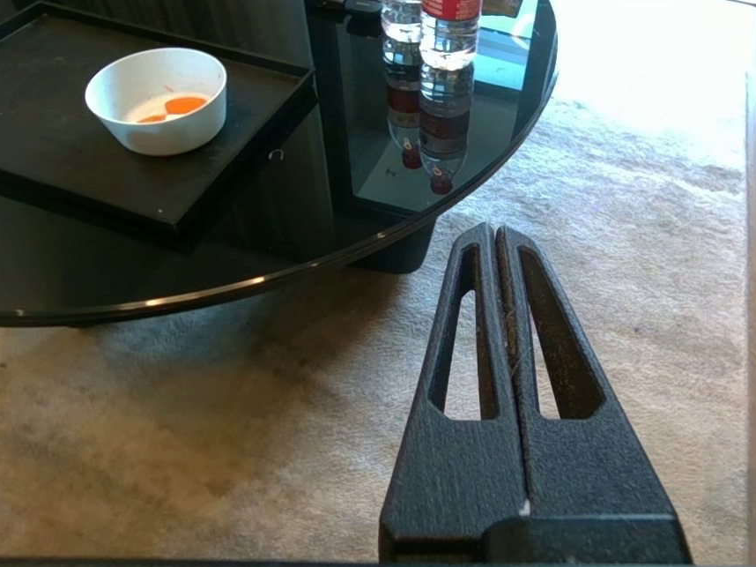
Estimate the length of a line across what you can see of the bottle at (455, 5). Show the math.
True span: about 6.0 cm
Endpoints: (422, 3), (480, 7)
Apparent span = sqrt((480 - 422)^2 + (7 - 3)^2) = 58 px
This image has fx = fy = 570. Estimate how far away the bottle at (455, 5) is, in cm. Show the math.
Depth = focal length * true span / apparent span = 570 * 6.0 / 58 = 59.0 cm
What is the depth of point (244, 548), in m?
0.708
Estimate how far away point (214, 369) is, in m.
0.857
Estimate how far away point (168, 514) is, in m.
0.726
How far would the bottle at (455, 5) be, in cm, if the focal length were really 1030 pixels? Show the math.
Depth = focal length * true span / apparent span = 1030 * 6.0 / 58 = 106.6 cm
